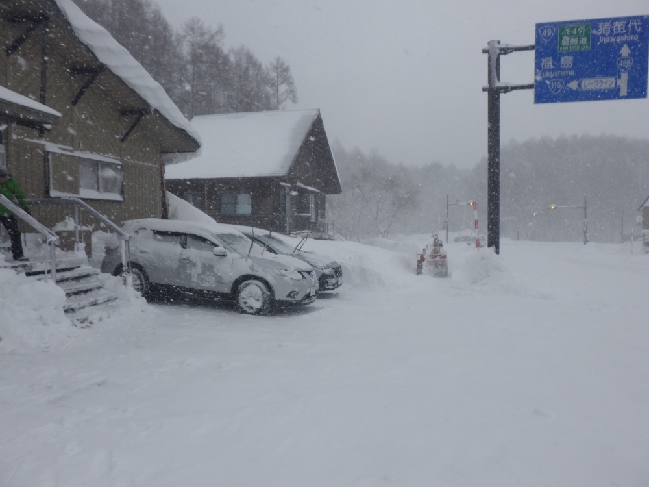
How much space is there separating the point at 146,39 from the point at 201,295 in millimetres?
29364

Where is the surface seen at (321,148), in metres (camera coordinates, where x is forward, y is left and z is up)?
(26.50, 0.18, 5.72)

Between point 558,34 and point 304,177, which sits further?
point 304,177

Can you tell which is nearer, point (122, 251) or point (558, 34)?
point (122, 251)

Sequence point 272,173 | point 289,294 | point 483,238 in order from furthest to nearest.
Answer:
point 483,238 > point 272,173 > point 289,294

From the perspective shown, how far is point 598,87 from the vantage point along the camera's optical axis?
10211 millimetres

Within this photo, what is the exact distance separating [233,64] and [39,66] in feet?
114

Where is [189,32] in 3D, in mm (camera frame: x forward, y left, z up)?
(36969, 11365, 17742)

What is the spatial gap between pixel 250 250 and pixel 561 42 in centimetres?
867

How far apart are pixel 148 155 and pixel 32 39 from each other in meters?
4.70

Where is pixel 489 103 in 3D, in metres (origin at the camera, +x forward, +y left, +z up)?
(11.38, -4.27, 3.61)

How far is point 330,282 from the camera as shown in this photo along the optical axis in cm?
1012

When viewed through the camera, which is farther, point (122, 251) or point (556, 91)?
point (556, 91)

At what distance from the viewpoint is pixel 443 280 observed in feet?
42.1

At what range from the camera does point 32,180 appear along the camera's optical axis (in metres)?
9.45

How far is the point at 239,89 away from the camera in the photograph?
133 feet

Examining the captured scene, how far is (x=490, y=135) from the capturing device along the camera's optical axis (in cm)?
1148

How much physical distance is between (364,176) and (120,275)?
39.9m

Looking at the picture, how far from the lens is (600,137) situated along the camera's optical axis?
7975cm

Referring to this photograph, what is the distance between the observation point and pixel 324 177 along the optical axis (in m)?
28.8

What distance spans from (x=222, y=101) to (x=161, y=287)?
114ft

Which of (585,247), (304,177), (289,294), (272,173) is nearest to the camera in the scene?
(289,294)

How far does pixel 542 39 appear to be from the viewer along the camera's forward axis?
10.4 m
